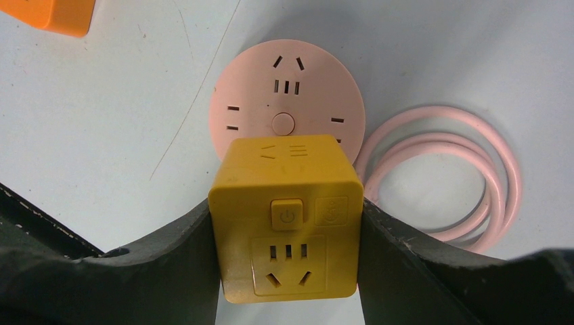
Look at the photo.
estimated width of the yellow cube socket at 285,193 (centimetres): 5.7
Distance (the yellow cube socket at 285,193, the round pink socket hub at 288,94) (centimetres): 9.1
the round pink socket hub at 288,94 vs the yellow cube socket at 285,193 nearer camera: yellow cube socket
